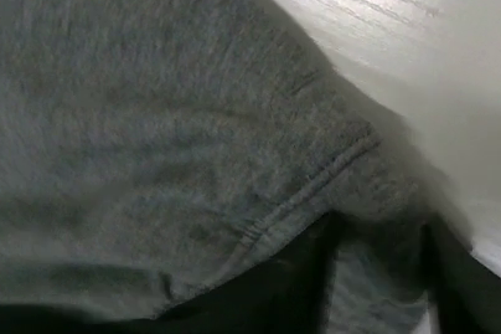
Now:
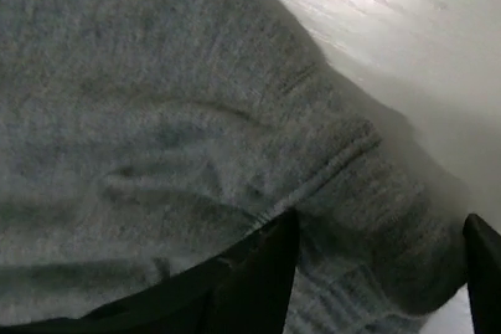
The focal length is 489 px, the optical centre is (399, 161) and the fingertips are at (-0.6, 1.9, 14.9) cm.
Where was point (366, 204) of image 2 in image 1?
[368, 199]
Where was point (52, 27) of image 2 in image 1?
[84, 41]
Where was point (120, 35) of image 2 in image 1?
[142, 45]
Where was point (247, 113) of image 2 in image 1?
[256, 115]
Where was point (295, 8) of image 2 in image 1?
[300, 17]
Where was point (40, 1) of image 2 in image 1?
[74, 17]
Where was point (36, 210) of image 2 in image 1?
[53, 210]
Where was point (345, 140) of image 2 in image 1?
[350, 139]
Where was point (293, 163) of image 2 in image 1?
[302, 158]
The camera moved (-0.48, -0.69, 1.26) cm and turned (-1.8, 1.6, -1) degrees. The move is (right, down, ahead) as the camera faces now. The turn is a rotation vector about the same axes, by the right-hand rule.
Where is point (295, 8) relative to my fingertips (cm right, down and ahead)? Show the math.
Same point in image 1: (300, 17)
Lens distortion: small, but the point shifts too little to triangulate reliably
Depth by eye ~ 14.0 cm
Right of the camera = (x - centre x) * depth / focal length = (295 - 399) * 14.0 / 489 = -3.0 cm
Down from the camera = (y - centre y) * depth / focal length = (8 - 161) * 14.0 / 489 = -4.4 cm
Offset = (right, down, depth) - fingertips = (-3.0, -4.4, 14.0) - (-0.6, 1.9, 14.9) = (-2.4, -6.3, -0.9) cm
Would the fingertips close on that exact spot? no
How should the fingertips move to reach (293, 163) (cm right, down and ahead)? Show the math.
Same point in image 1: (302, 158)
Lens distortion: small
With the camera's turn undone = (302, 158) rotated by (1.8, -1.6, 1) degrees = (288, 141)
Parallax in y = 141 - 163 = -22 px
Pixels from centre = 141 - 161 = -20 px
Depth = (focal length * move down - pixels from centre * move ahead) / parallax = (489 * (-0.69) - (-20) * 1.26) / (-22) = (-337.41 - (-25.2)) / (-22) = -312.21 / (-22) = 14.2 cm
Right of the camera = (x - centre x) * depth / focal length = (293 - 399) * 14.2 / 489 = -3.1 cm
Down from the camera = (y - centre y) * depth / focal length = (163 - 161) * 14.2 / 489 = 0.1 cm
Offset = (right, down, depth) - fingertips = (-3.1, 0.1, 14.2) - (-0.6, 1.9, 14.9) = (-2.5, -1.8, -0.7) cm
Would the fingertips close on that exact spot? maybe
